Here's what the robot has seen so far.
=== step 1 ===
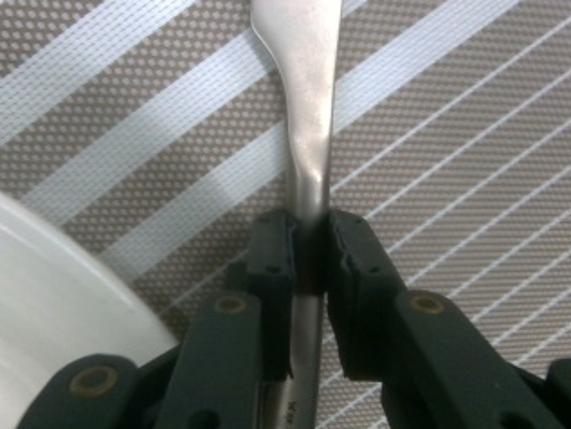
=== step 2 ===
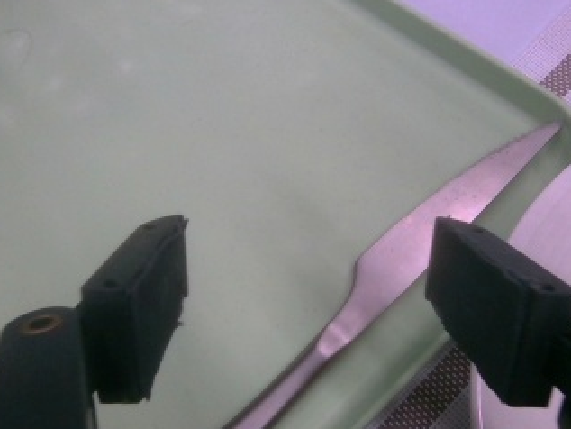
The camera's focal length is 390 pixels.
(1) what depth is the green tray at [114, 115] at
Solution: The green tray at [114, 115] appears at a camera distance of 202 mm.
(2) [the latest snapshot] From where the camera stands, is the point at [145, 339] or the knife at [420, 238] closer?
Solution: The nearer to the camera, of the point at [145, 339] and the knife at [420, 238], is the point at [145, 339].
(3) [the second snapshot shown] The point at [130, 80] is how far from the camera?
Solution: The picture puts the point at [130, 80] at a depth of 209 mm.
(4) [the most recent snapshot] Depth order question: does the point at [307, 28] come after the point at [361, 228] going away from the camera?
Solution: yes
